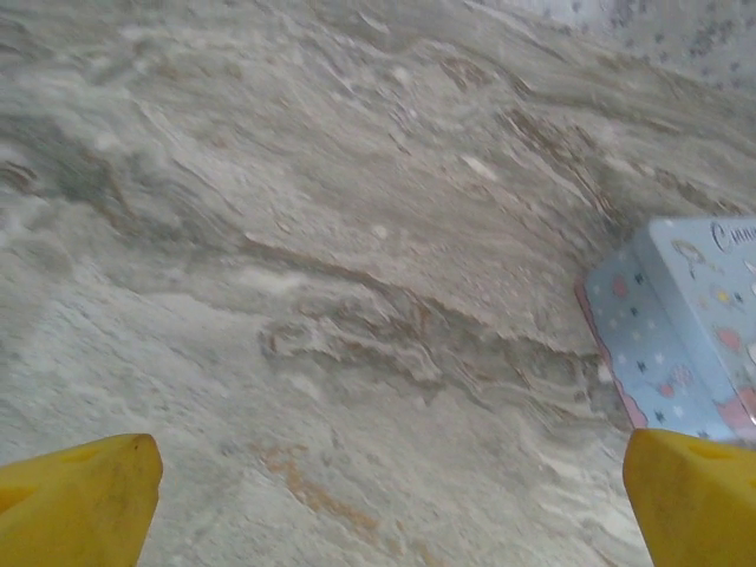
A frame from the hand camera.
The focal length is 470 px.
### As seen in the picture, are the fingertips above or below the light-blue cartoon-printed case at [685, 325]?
below

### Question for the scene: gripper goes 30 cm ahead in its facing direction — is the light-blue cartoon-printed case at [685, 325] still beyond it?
nope

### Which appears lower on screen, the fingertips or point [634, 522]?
point [634, 522]

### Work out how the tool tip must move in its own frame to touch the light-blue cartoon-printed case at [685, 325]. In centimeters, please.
right: 16.2 cm; down: 5.7 cm; forward: 14.9 cm

